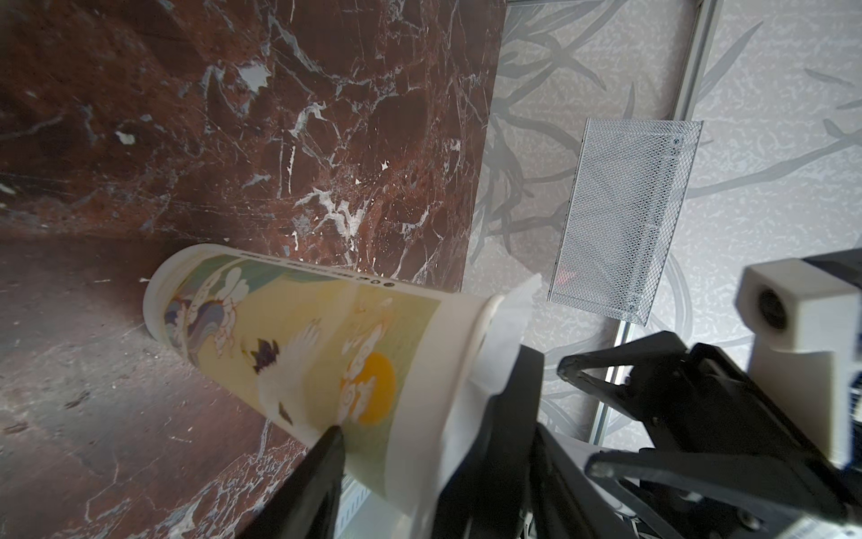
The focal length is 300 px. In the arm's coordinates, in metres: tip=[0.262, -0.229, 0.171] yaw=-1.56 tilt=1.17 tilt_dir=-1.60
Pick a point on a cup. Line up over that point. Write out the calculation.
Cup: at (288, 345)
Spot straight below the gripper: (218, 349)
Offset right in the image ≈ 0.002 m
Offset up in the image ≈ 0.016 m
Image right, in the arm's axes = (cos(yaw), sin(yaw)) = (cos(-1.56), sin(-1.56)) = (0.011, -1.000)
Image up, in the arm's axes = (-sin(yaw), cos(yaw)) = (1.000, 0.011)
Move = offset right × image right + offset up × image up = 0.002 × (0.011, -1.000) + 0.016 × (1.000, 0.011) = (0.016, -0.002) m
Goal = tip + move = (0.262, -0.229) + (0.016, -0.002) = (0.278, -0.231) m
Length of the move = √(0.016² + (-0.002)²) = 0.016 m
Lined up before moving (within 0.02 m)? 0.016 < 0.02, so yes
